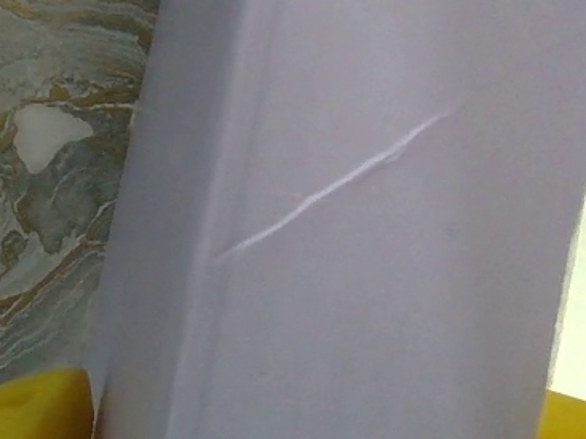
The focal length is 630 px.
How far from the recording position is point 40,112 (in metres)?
0.17

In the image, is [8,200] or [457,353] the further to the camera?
[8,200]

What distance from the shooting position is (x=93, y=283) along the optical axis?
185 millimetres

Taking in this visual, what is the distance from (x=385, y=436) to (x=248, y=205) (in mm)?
24

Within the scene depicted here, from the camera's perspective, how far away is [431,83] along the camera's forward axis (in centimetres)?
5.7

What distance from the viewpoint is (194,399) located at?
0.05 metres

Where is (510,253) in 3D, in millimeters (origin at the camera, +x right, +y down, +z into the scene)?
(20, 3, 61)

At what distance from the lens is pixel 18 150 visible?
172 millimetres

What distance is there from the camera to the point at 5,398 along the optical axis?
0.08 m

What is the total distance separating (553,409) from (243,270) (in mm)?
47

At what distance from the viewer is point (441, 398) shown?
0.06m

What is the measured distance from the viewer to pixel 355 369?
0.186 feet

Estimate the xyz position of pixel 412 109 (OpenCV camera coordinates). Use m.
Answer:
(0.011, -0.010, 0.057)

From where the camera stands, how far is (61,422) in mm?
81

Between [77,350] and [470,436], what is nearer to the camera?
[470,436]

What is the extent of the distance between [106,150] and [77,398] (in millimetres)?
109

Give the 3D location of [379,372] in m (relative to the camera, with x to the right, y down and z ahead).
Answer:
(0.008, 0.013, 0.057)

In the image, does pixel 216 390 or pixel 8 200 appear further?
pixel 8 200

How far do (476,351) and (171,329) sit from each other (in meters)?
0.03

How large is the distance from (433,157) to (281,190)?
0.047 feet
